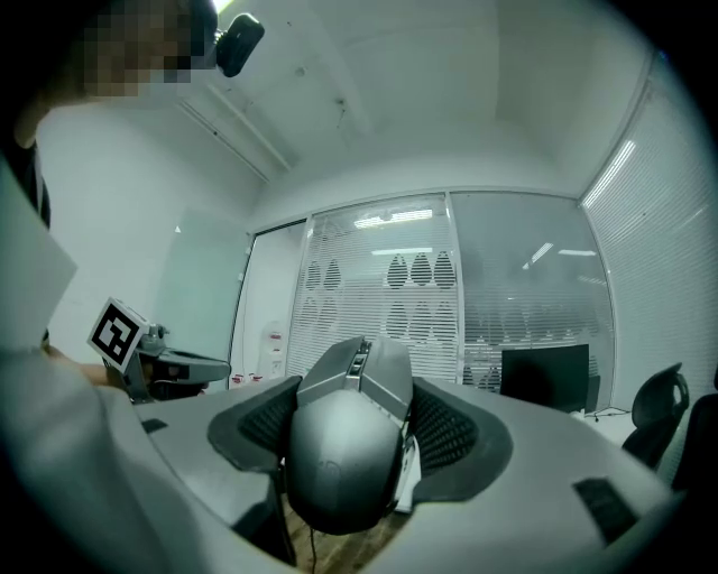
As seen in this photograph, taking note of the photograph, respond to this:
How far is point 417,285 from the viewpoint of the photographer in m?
1.08

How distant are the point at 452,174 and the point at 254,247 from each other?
219.9 centimetres

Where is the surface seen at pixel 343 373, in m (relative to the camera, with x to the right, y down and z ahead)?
(-0.009, 0.047, 0.089)

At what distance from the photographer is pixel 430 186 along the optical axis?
1175 mm

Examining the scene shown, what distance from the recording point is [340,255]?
1339 mm

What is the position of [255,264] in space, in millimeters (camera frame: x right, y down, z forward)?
(-1212, -294, 1754)

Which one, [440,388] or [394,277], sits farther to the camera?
[394,277]

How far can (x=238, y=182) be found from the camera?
5.378ft

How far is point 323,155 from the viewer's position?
1761mm

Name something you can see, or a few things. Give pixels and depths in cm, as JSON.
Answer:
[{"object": "mouse", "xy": [347, 437], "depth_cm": 6.6}]

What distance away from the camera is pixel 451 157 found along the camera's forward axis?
3.884 feet

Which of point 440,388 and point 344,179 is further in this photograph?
point 344,179

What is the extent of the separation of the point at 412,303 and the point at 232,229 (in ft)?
6.54

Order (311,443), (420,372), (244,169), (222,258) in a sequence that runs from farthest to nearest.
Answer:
(244,169), (222,258), (420,372), (311,443)

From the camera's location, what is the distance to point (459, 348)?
0.84m

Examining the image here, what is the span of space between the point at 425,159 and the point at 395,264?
3.500 ft

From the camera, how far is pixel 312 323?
1.26 m

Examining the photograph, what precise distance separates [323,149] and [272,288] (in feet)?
6.10
